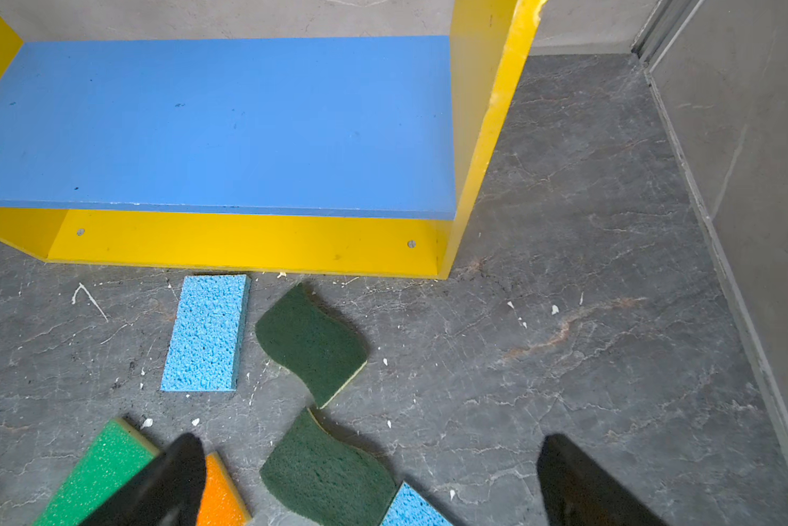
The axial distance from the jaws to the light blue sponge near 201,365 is 23cm.
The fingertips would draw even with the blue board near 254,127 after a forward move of 29cm.
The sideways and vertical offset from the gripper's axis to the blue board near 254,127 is 11cm left and 3cm up.
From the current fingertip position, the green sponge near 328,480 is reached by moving 4cm left, 24cm down and 14cm forward.
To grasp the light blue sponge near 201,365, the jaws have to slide left.
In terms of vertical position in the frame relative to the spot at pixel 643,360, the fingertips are further down.
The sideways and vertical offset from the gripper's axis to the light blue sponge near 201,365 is 18cm left and 20cm down.
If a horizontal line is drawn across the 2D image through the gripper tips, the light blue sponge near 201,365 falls above it.
